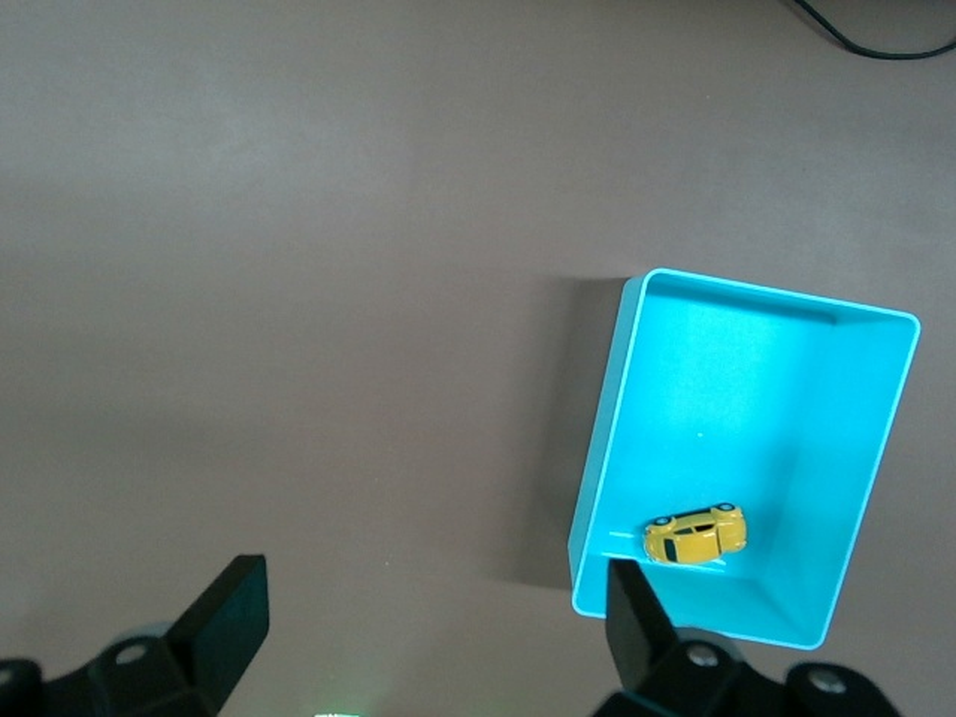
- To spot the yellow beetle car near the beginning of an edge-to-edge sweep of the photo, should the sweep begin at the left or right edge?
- Right.
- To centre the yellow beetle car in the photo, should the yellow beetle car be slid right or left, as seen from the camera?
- Left.
